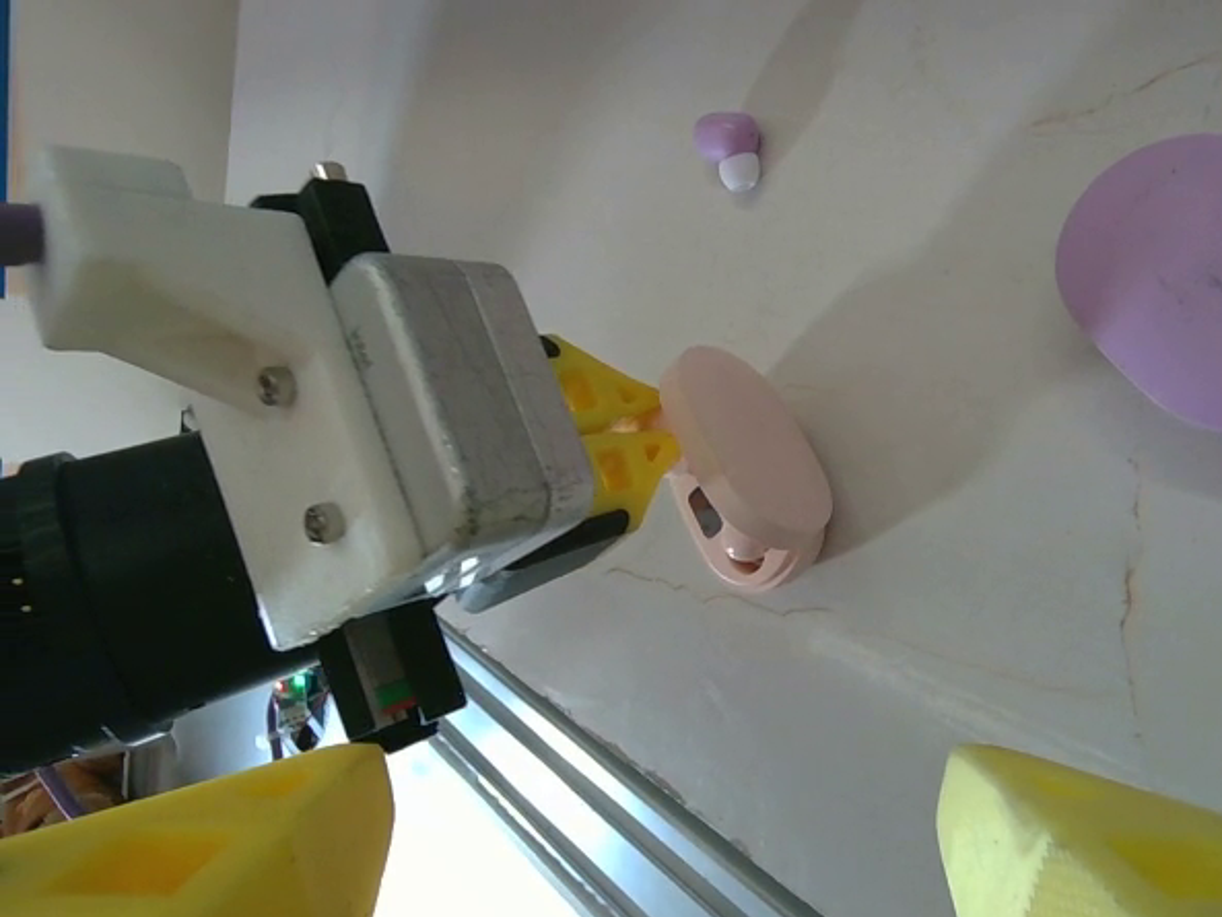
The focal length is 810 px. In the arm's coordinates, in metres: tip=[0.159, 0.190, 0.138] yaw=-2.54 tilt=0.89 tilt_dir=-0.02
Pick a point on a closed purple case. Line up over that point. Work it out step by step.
Closed purple case: pixel (1206, 277)
Spot straight below the gripper: (1066, 646)
Gap right in the image ≈ 0.033 m
Gap up in the image ≈ 0.072 m
Image right, in the arm's axes = (cos(yaw), sin(yaw)) = (cos(-2.54), sin(-2.54)) = (-0.824, -0.566)
Image up, in the arm's axes = (-sin(yaw), cos(yaw)) = (0.566, -0.824)
Move = gap right × image right + gap up × image up = 0.033 × (-0.824, -0.566) + 0.072 × (0.566, -0.824) = (0.014, -0.078) m
Target = tip + move = (0.159, 0.190) + (0.014, -0.078) = (0.173, 0.112) m
Distance to move = √(0.014² + (-0.078)²) = 0.079 m
Already lined up (within 0.02 m)? 0.079 ≥ 0.02, so no
